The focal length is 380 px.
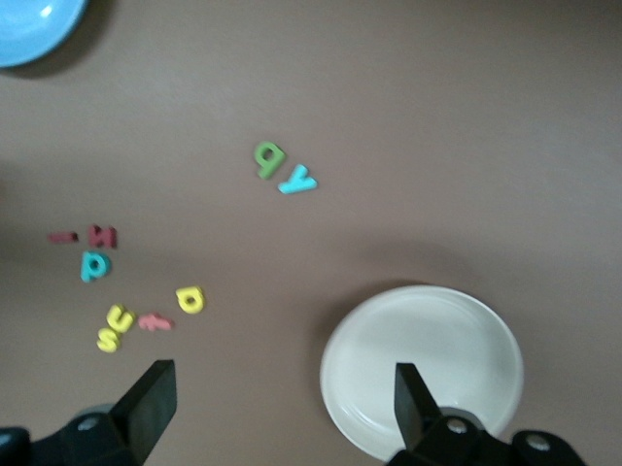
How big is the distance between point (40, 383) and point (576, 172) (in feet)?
2.02

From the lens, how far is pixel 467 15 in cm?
33.7

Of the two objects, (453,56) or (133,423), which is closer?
(133,423)

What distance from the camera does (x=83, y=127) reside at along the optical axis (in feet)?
1.22

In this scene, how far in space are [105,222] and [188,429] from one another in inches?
9.87

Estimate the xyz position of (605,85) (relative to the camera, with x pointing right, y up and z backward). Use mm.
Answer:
(269, 137, -343)

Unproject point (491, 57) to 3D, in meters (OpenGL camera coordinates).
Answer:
(0.163, 0.163, -0.342)

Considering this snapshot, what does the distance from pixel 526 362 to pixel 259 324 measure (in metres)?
0.28

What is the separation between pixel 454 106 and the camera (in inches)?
13.84

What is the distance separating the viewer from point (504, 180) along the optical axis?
0.36 metres

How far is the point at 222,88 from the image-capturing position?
1.174ft

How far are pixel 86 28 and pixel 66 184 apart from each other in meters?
0.15

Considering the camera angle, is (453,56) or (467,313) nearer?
(453,56)

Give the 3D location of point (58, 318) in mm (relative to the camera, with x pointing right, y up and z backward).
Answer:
(-281, -93, -410)

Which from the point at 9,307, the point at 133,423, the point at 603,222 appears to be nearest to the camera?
the point at 133,423

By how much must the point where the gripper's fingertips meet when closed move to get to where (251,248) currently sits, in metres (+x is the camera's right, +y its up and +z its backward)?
(-0.053, 0.046, -0.222)

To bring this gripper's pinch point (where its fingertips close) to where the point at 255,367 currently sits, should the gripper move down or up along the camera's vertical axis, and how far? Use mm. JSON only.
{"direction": "down", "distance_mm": 86}

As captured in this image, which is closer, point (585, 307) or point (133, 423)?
point (133, 423)

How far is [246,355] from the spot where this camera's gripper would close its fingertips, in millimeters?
262

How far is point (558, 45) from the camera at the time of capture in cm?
33.8

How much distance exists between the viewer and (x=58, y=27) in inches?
13.40

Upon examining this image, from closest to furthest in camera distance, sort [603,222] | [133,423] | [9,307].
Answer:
[133,423]
[603,222]
[9,307]

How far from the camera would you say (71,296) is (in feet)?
1.33

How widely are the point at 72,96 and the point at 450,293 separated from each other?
417 mm

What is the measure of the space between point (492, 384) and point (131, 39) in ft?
1.63

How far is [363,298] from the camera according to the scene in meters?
0.39

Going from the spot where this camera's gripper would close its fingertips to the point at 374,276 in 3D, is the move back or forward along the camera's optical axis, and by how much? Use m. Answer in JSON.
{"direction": "forward", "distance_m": 0.221}
